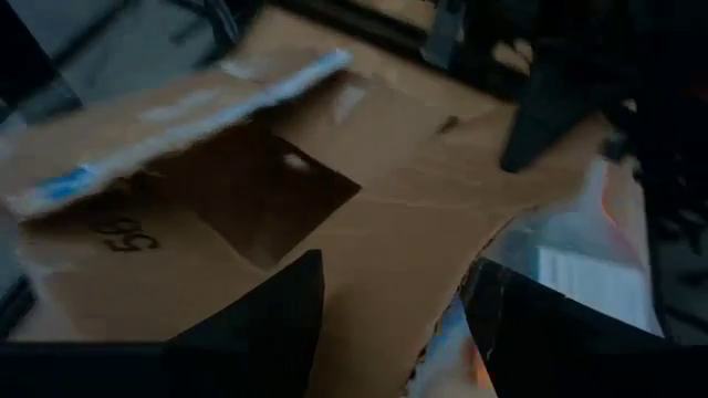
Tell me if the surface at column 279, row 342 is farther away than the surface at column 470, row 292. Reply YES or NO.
NO
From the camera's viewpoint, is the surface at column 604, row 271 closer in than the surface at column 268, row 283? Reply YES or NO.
NO
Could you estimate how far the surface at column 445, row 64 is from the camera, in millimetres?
The depth of the surface at column 445, row 64 is 654 millimetres.
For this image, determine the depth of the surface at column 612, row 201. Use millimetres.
The picture puts the surface at column 612, row 201 at a depth of 591 millimetres.
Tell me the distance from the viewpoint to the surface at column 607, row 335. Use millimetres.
From the look of it, the surface at column 607, row 335 is 57 millimetres from the camera.
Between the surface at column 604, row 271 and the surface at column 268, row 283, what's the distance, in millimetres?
The vector from the surface at column 604, row 271 to the surface at column 268, row 283 has a length of 520 millimetres.
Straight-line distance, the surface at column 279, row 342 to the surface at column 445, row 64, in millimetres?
Going straight from the surface at column 279, row 342 to the surface at column 445, row 64 covers 674 millimetres.
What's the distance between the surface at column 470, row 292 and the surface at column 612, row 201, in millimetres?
The direct distance between the surface at column 470, row 292 and the surface at column 612, row 201 works out to 633 millimetres.
